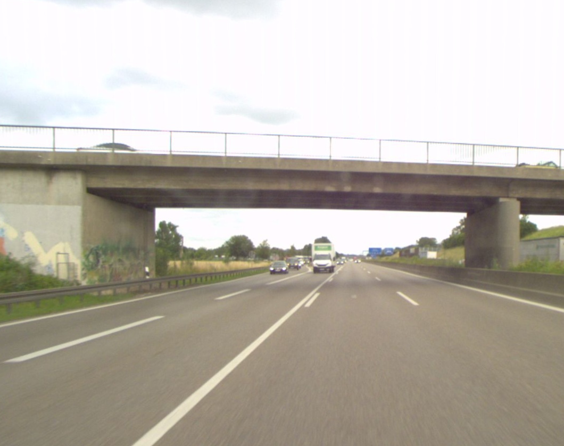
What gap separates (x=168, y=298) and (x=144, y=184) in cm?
604

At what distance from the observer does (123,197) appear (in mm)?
26780

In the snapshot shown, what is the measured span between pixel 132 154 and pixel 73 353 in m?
18.0

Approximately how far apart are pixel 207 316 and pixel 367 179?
13.2 metres

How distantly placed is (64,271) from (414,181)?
57.3ft

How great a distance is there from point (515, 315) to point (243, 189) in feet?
50.8

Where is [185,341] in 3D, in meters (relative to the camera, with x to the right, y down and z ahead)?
(-1.91, 2.49, 10.23)

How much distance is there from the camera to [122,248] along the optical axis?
90.6 ft

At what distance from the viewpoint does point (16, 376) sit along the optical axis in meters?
7.78

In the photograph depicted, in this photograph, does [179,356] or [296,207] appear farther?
[296,207]

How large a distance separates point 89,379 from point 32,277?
14416mm

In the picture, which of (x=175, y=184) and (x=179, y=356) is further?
(x=175, y=184)

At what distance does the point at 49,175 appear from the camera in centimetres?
2393

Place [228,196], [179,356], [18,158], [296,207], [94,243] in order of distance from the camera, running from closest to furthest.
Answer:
[179,356], [18,158], [94,243], [228,196], [296,207]

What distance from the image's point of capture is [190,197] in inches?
1069

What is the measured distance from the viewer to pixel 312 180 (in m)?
24.8

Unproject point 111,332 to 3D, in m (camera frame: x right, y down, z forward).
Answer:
(-3.92, 2.64, 11.94)

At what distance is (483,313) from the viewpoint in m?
12.6

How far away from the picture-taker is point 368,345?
8807 mm

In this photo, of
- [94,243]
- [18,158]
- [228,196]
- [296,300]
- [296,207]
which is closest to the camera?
[296,300]

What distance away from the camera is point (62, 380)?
7.31 meters

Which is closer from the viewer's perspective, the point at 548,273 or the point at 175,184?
the point at 548,273

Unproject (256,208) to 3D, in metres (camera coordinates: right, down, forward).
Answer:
(-1.39, -0.84, 31.62)
